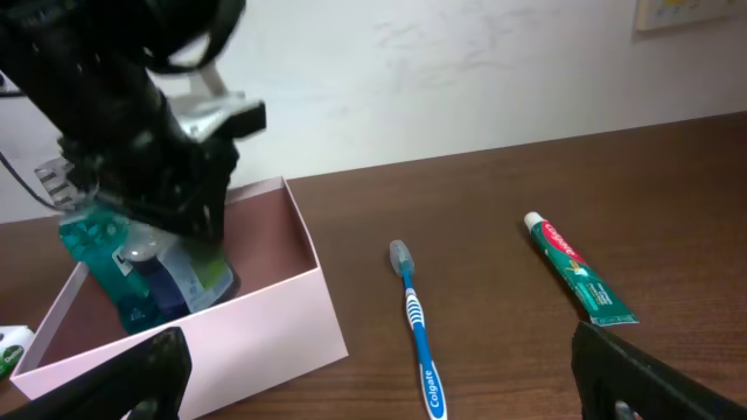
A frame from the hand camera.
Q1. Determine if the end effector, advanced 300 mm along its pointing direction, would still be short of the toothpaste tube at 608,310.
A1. no

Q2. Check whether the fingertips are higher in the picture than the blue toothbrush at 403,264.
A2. no

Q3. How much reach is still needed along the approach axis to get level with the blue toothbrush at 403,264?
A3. 24 cm

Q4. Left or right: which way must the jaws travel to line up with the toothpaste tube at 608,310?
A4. right

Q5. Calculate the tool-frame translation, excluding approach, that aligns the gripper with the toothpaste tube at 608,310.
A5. right: 18 cm, down: 12 cm

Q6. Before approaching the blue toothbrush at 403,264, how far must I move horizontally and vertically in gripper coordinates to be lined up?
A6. right: 3 cm, down: 13 cm

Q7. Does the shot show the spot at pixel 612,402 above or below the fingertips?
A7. below

